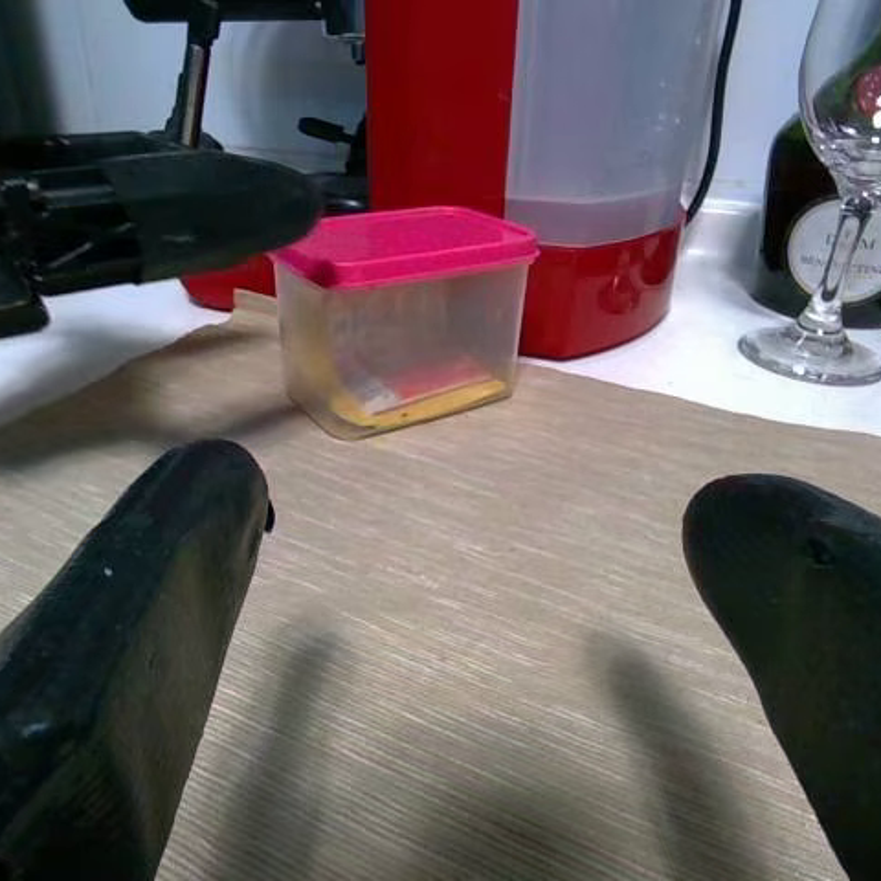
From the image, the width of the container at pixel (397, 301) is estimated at 9 centimetres.
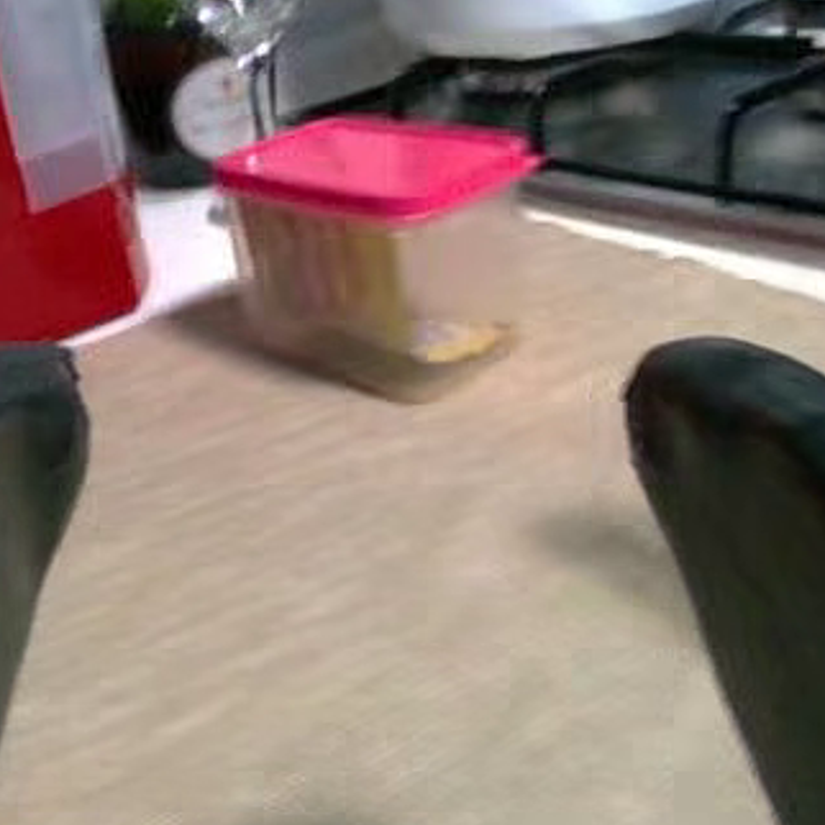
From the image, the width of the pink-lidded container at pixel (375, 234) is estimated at 9 centimetres.
